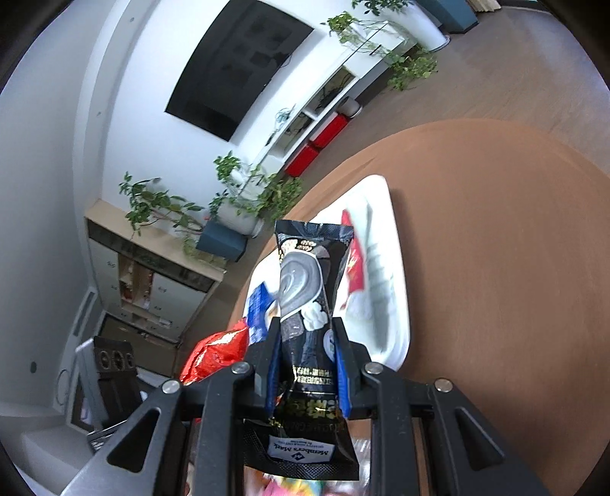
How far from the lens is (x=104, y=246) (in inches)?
96.62

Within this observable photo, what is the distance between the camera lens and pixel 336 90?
1.435 m

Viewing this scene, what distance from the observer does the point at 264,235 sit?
2159mm

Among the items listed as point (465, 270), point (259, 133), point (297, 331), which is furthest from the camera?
point (259, 133)

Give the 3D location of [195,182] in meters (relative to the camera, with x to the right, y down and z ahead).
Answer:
(-1.139, -0.852, 2.145)

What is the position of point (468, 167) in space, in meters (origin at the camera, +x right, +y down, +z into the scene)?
(0.133, -0.080, 0.145)

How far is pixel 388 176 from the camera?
24.0 cm

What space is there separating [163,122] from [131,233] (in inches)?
58.43

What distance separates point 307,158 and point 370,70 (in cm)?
91.1

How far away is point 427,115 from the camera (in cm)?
89.1

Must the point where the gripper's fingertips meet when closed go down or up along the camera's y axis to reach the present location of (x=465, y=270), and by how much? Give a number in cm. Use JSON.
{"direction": "up", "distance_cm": 3.3}

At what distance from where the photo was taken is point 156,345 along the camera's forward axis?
414.2cm

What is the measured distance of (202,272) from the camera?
286.8 centimetres

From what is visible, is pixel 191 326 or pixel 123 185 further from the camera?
pixel 191 326

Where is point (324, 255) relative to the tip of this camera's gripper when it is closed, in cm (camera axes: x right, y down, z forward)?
(0.9, -4.2, 0.1)

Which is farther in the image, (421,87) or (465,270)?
(421,87)

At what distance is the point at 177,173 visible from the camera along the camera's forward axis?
204.6 cm

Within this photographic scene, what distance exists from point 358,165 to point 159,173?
2499 mm

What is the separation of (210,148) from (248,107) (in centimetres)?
55.8

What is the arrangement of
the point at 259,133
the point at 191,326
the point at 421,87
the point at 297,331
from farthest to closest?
the point at 191,326, the point at 259,133, the point at 421,87, the point at 297,331

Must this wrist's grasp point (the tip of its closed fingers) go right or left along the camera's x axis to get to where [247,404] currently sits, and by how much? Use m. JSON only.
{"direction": "left", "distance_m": 0.020}

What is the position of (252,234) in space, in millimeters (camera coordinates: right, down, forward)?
(-540, -318, 2367)

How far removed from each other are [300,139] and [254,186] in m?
0.596

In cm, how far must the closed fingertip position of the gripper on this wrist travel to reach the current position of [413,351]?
8.3

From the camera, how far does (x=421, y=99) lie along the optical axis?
3.120 feet

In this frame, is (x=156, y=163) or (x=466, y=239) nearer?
(x=466, y=239)

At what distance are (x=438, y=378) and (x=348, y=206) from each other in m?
0.178
